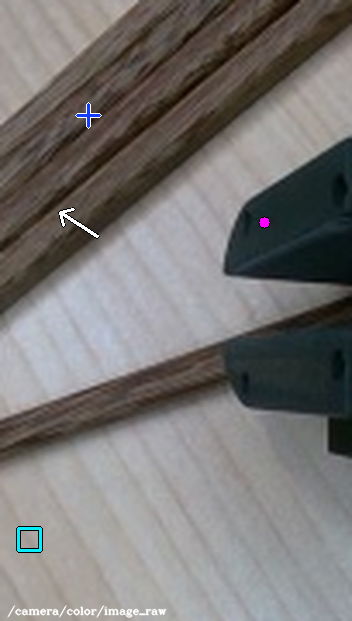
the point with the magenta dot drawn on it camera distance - 9 centimetres.
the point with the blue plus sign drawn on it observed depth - 13 centimetres.
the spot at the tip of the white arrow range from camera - 13 centimetres.
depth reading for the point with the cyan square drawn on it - 13 centimetres.
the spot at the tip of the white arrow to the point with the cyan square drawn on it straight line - 6 centimetres.
